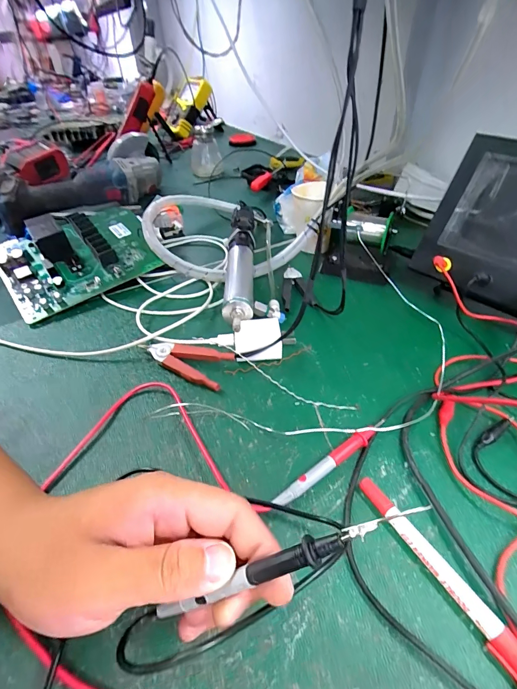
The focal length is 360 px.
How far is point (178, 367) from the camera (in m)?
0.347
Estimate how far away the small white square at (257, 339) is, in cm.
36.5
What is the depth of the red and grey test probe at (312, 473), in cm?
26.4
